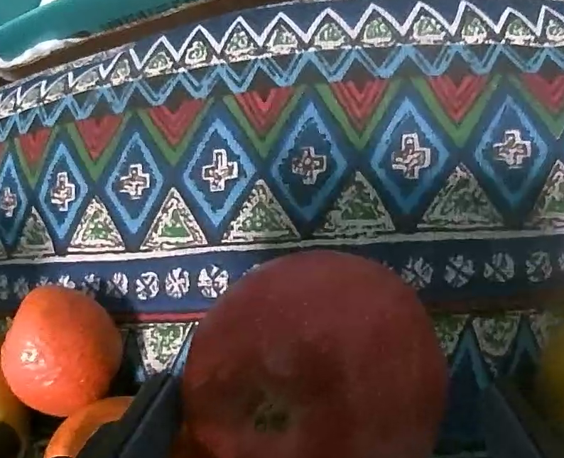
which nearer the surface at x=132, y=358 vs the surface at x=522, y=383 = surface at x=522, y=383
the surface at x=425, y=287-the surface at x=204, y=12 closer to camera = surface at x=425, y=287
range to the surface at x=84, y=281 (centimetres) = 17
the surface at x=516, y=269 distance to camera (centimetres) = 13
the surface at x=184, y=81 z distance from camera (centimetres) = 17
the surface at x=84, y=281 to the surface at x=184, y=81 dist (centimetres) = 9
